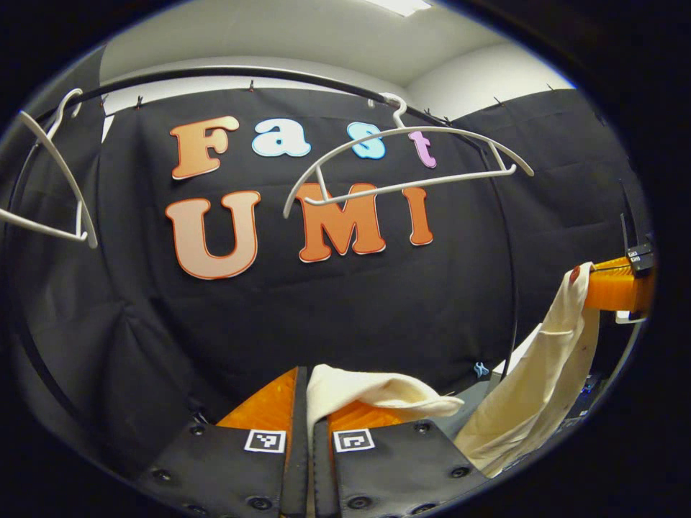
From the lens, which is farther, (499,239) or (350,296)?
(499,239)

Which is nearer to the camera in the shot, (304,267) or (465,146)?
(304,267)

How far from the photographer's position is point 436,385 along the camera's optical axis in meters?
1.043

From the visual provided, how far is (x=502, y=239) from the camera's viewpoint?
127.9 centimetres

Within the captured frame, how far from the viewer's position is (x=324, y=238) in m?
0.792

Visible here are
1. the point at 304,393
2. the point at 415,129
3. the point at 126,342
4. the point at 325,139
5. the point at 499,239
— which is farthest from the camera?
the point at 499,239

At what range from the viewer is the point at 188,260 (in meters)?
0.604

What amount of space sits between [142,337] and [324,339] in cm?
64.9

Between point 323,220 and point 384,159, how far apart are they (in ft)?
1.441

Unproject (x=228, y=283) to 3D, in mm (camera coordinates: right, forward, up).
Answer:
(-366, 654, -87)

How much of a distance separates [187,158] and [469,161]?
5.005 feet

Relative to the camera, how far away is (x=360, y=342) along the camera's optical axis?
826mm

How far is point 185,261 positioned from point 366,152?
823mm

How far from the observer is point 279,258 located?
72.1 cm

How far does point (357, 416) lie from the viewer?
0.241ft

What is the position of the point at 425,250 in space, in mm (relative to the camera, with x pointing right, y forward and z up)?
(359, 982, 46)

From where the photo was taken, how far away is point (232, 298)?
2.154 ft

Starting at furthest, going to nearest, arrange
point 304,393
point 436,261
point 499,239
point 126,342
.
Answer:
point 499,239, point 436,261, point 126,342, point 304,393

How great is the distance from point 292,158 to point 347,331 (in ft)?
2.459

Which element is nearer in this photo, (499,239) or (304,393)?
(304,393)

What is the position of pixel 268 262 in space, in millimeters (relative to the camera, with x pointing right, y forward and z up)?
(-246, 705, -14)

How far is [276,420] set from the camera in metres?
0.065

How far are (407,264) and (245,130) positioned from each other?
2.907ft
